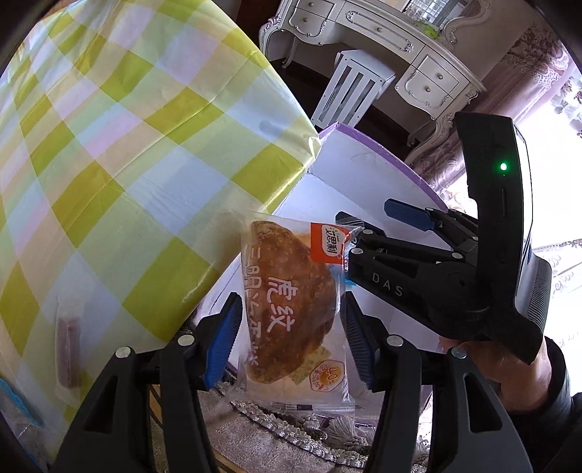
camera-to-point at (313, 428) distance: 4.2 inches.
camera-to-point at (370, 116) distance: 56.3 inches.
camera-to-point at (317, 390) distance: 3.3 inches.
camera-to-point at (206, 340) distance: 2.9 inches.
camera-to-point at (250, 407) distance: 4.2 inches.
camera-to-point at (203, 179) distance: 5.9 inches.
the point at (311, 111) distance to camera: 48.7 inches.
